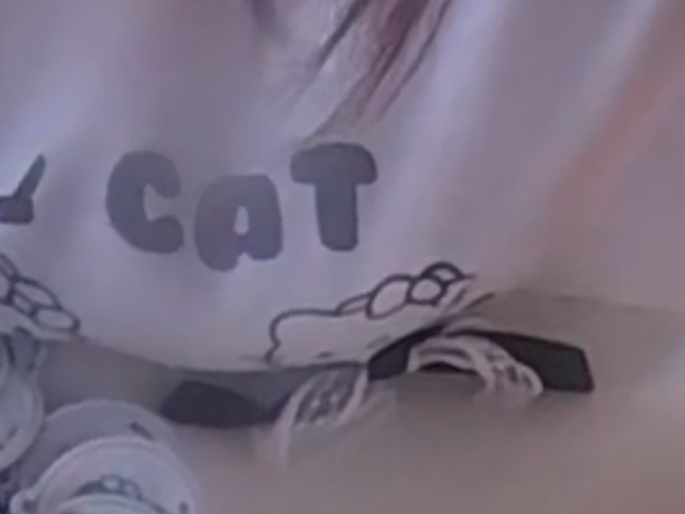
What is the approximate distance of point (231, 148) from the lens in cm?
25.8

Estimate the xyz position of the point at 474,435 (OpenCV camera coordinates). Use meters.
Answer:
(0.028, 0.038, 0.328)

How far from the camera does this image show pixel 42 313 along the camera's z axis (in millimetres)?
297

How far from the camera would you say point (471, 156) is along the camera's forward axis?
0.26 m

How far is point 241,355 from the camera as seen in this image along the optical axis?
11.79 inches

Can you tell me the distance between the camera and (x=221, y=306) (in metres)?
0.28

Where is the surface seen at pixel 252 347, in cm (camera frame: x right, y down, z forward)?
(-1.7, 1.7, 29.5)

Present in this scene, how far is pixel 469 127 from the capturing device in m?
0.26

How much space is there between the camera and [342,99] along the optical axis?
0.23 m

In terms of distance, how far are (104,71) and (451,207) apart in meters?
0.06

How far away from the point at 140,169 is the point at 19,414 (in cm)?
7.7

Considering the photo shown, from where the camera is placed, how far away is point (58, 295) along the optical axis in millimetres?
289

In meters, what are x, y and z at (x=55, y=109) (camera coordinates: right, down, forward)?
(-0.046, -0.024, 0.259)

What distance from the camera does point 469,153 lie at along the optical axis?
0.26 meters
